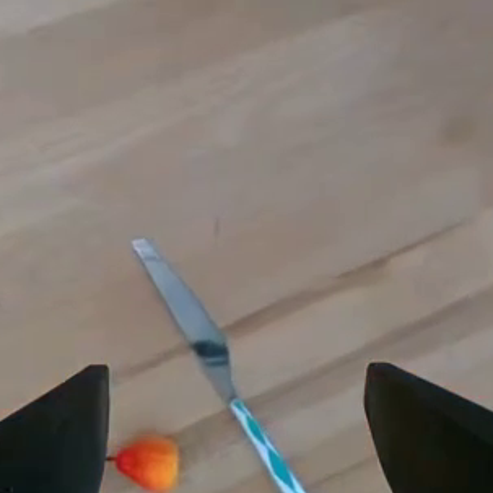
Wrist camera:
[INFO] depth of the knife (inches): 12
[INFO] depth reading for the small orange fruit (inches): 11
